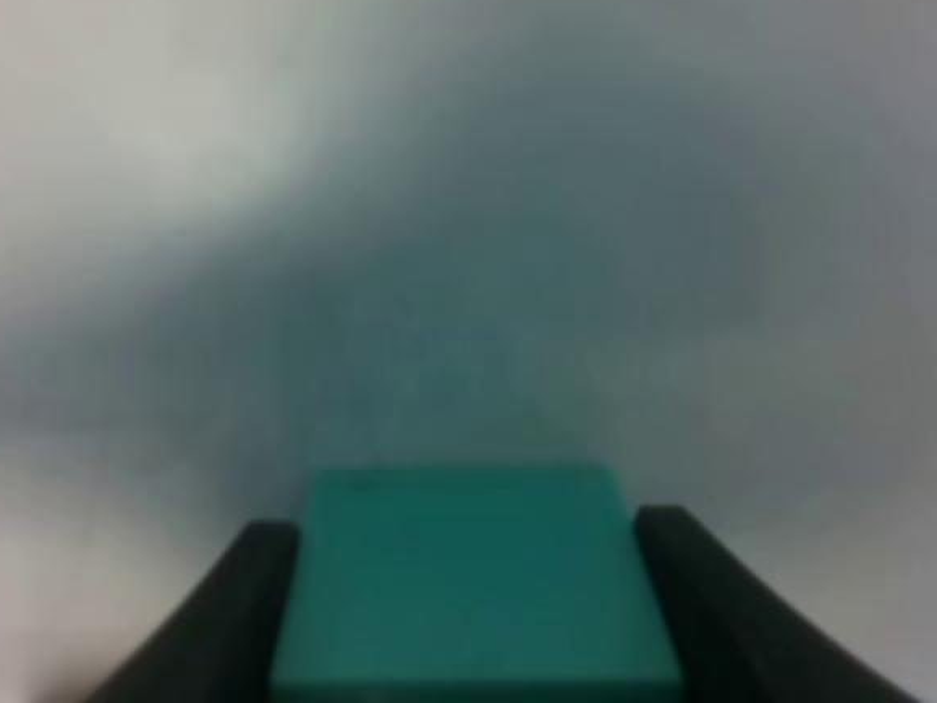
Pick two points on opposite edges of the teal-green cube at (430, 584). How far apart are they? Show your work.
True span ≈ 4.1 cm
Opposite edges: (293, 584), (649, 584)
Apparent span = 649 - 293 = 356 px
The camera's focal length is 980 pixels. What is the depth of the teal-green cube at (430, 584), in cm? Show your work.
Distance from the camera = focal length × true span / apparent span = 980 × 4.1 / 356 = 11.3 cm
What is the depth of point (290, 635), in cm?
10.8
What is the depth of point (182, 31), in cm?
10.8
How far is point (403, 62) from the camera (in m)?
0.109
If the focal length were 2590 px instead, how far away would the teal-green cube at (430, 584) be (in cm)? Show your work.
Distance from the camera = focal length × true span / apparent span = 2590 × 4.1 / 356 = 29.8 cm
